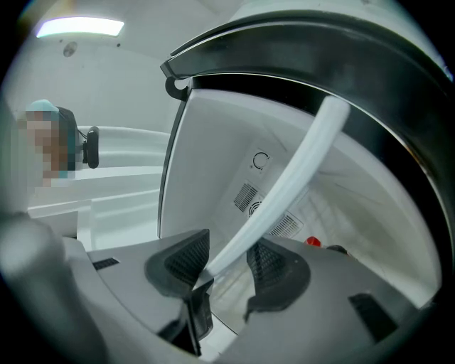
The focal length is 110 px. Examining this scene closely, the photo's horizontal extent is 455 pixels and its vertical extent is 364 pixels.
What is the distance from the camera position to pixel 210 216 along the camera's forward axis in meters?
0.391

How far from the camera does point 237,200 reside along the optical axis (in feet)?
1.096

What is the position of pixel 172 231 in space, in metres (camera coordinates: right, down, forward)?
(-0.163, 0.150, 0.272)

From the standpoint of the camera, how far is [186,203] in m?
0.251

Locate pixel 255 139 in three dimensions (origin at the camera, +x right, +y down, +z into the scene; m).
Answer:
(0.073, -0.110, 0.274)

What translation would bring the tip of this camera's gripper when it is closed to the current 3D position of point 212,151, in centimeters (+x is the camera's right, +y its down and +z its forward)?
(-2.5, -11.0, 10.1)

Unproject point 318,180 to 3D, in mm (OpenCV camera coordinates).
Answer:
(198, 2, 194)

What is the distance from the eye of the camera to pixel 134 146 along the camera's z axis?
71.9cm

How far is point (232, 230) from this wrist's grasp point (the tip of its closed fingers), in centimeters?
27.9

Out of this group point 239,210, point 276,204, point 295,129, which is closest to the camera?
point 276,204

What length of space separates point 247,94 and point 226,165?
0.198m

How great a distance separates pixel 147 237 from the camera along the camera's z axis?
0.576 metres

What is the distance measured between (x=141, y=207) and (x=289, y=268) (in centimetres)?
102.8

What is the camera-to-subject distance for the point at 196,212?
11.95 inches

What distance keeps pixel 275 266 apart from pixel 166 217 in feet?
0.823

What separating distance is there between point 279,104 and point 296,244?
103 mm

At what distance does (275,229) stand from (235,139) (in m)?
0.254

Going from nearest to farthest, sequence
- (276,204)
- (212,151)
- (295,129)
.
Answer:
1. (276,204)
2. (295,129)
3. (212,151)

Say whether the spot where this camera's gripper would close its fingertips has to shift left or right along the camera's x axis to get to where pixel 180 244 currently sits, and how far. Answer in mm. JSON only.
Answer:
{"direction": "left", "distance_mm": 29}

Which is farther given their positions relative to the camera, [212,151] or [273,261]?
[212,151]

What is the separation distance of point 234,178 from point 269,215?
10.52 inches

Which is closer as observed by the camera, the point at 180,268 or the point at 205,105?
the point at 180,268

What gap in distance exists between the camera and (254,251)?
3.30 inches

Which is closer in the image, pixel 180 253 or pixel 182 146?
pixel 180 253

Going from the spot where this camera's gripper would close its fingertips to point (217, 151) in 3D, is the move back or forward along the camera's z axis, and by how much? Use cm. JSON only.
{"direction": "forward", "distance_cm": 11.0}

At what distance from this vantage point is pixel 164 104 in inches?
58.88

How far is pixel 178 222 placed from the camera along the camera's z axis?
27.0 centimetres
